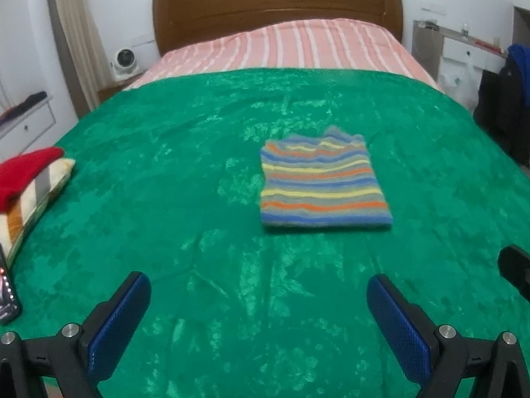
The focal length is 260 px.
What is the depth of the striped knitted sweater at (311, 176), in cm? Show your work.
Actual span: about 18.3 cm
Edge pixels: (265, 178), (375, 175)
Span in pixels = sqrt((375 - 265)^2 + (178 - 175)^2) = 110 px
Distance = focal length * actual span / span in pixels = 260 * 18.3 / 110 = 43.3 cm
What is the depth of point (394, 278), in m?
0.285
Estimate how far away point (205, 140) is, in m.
0.581
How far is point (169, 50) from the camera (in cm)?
167.5
